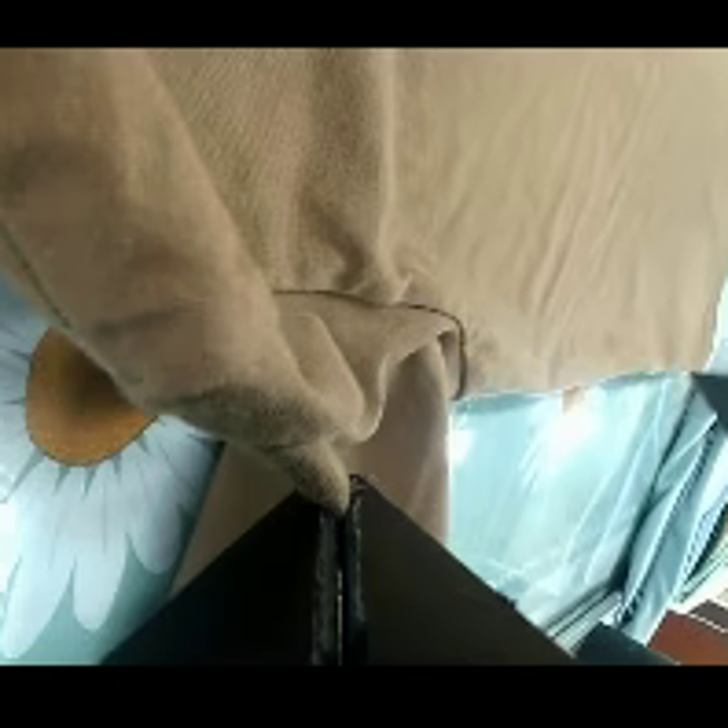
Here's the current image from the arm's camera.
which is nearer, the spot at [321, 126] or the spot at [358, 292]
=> The spot at [321, 126]
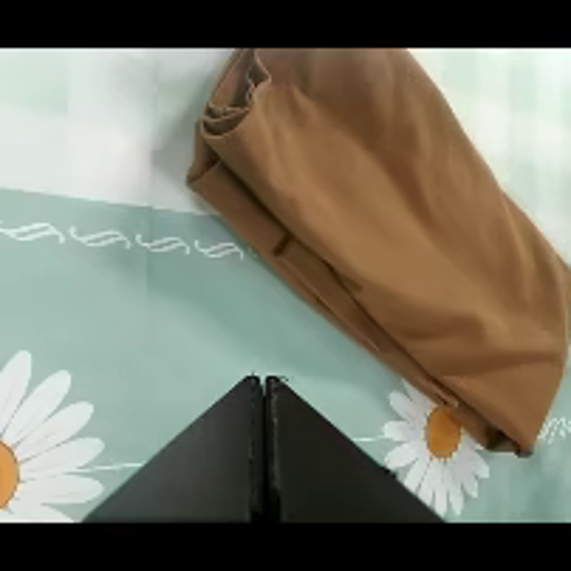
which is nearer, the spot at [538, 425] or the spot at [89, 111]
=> The spot at [89, 111]
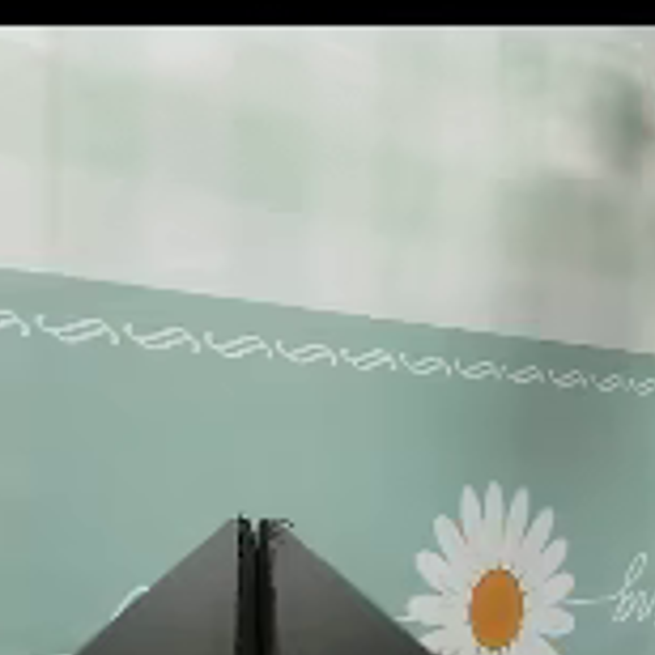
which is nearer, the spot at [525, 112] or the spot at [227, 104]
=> The spot at [227, 104]
